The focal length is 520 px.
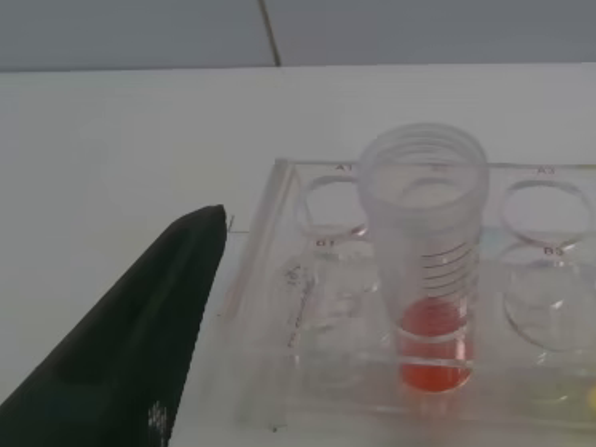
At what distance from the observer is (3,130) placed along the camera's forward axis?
0.395m

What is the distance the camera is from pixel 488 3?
31.1cm

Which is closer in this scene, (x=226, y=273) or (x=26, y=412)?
(x=26, y=412)

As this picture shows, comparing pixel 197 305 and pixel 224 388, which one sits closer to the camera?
pixel 197 305

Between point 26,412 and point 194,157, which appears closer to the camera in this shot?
point 26,412

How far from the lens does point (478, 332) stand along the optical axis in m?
0.214

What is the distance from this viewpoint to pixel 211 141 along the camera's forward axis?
0.343m

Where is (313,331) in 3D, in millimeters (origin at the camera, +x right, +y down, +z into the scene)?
(8, 49, 236)

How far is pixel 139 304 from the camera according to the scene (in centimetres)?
10.0

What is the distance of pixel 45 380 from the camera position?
3.31 inches

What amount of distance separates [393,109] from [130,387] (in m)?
0.275

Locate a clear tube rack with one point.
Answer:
(298, 328)

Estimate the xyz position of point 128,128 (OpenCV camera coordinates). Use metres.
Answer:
(-0.111, -0.063, 0.369)

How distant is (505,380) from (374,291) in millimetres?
73

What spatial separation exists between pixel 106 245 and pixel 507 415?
0.224 meters

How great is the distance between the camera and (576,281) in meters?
0.221

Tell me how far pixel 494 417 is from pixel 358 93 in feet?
0.735

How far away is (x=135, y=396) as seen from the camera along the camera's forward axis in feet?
0.282
